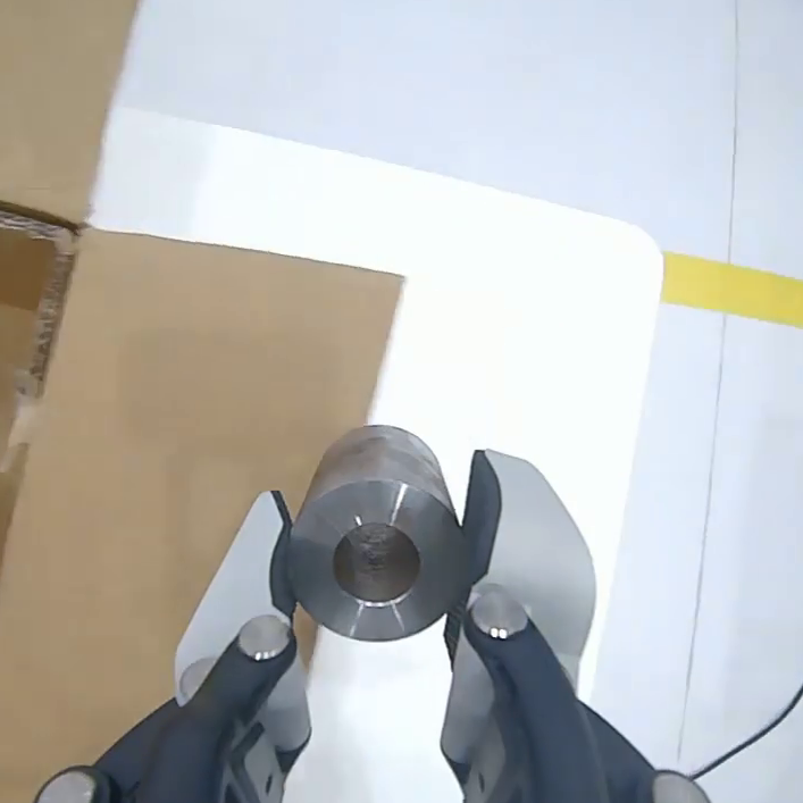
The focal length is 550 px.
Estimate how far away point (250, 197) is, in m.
0.360
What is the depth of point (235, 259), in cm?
19.7
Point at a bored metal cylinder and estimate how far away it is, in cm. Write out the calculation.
Position in the image: (381, 553)
Edges: (289, 565), (452, 507)
Apparent size = √((452 − 289)² + (565 − 507)²) = 173 px
Physical size ≈ 3.4 cm
Depth = focal length × physical size / apparent size = 550 × 3.4 / 173 = 10.8 cm
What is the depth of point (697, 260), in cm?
106.3
